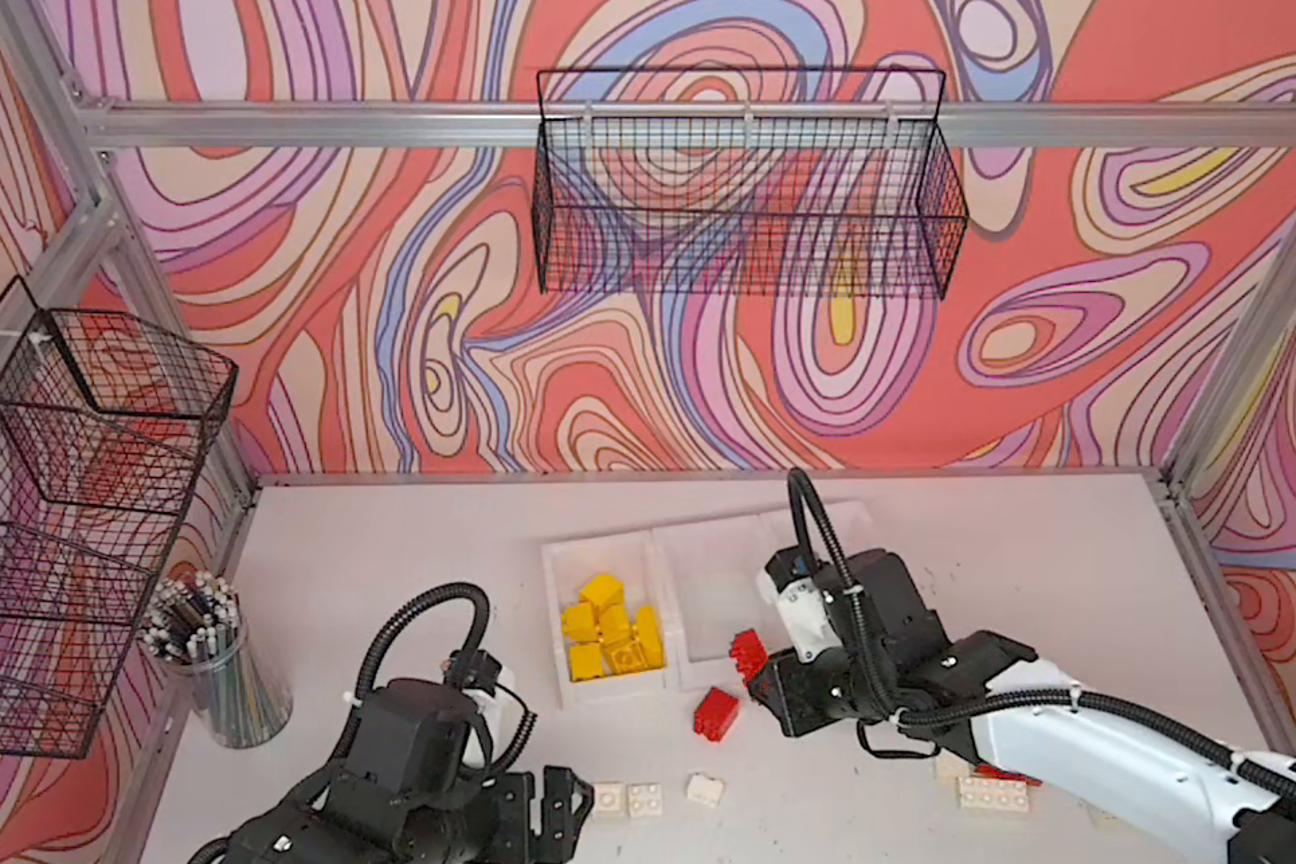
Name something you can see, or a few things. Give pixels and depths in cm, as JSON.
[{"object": "clear cup of pens", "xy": [195, 625], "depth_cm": 88.6}]
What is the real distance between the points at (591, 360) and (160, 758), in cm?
64.4
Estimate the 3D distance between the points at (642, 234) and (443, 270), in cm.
22.2
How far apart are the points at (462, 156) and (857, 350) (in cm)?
48.9
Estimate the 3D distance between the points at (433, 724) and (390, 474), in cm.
77.9
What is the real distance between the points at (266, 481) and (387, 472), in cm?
15.2
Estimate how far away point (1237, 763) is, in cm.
49.8
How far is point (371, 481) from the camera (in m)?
1.289
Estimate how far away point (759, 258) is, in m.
1.079
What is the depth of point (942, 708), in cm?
64.7
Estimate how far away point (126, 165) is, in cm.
96.5
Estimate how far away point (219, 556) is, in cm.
122.0
